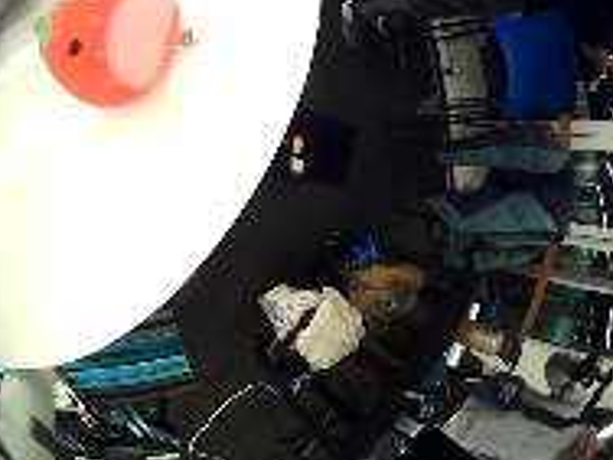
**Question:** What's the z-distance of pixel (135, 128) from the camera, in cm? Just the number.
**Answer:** 21.1

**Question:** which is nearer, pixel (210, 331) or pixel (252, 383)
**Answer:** pixel (210, 331)

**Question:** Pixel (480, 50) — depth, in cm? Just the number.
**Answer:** 139.9

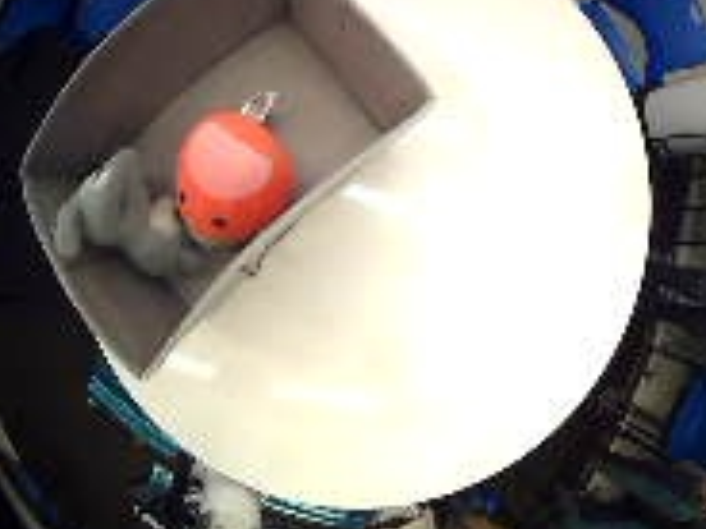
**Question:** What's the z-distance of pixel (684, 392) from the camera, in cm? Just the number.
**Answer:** 113.2

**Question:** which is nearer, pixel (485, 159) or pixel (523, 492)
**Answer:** pixel (485, 159)

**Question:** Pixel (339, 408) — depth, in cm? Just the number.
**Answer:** 40.4

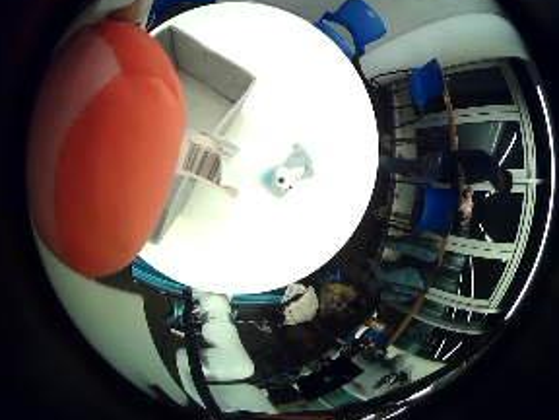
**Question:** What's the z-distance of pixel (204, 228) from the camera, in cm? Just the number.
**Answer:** 37.7

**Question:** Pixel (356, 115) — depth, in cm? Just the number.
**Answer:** 47.9

